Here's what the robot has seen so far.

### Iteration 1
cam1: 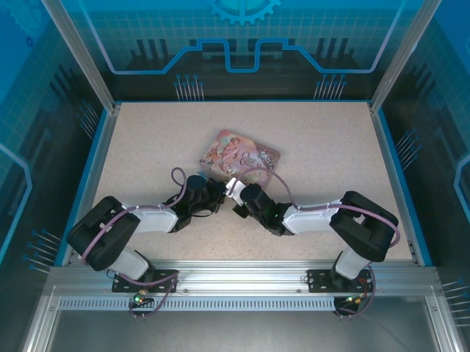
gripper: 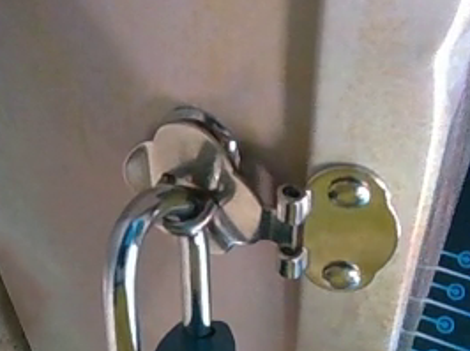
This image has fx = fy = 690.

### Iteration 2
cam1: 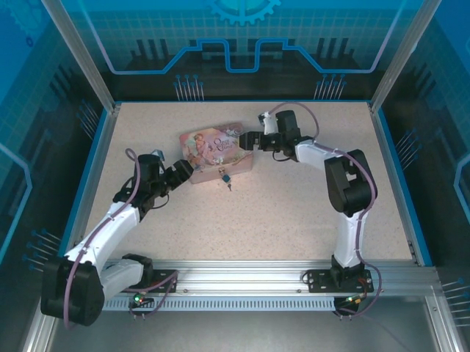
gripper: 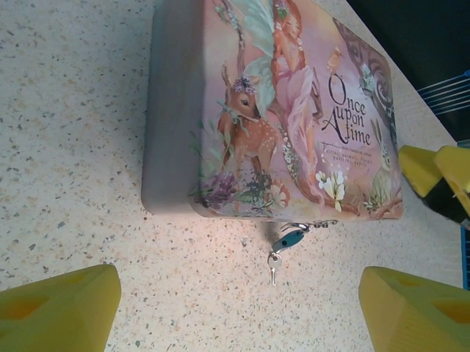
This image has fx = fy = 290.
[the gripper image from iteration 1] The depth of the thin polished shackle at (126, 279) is 89 mm.
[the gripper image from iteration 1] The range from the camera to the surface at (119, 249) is 89 mm.
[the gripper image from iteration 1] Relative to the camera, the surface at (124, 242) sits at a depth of 89 mm.
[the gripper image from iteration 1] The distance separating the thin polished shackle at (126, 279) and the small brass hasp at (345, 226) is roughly 29 mm.
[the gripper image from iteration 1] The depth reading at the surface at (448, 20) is 64 mm.
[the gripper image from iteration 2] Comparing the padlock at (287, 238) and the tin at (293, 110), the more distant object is the padlock.
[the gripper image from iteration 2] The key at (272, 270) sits 283 mm from the camera.
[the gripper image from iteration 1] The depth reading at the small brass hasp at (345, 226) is 85 mm.
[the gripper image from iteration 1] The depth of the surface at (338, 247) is 88 mm.
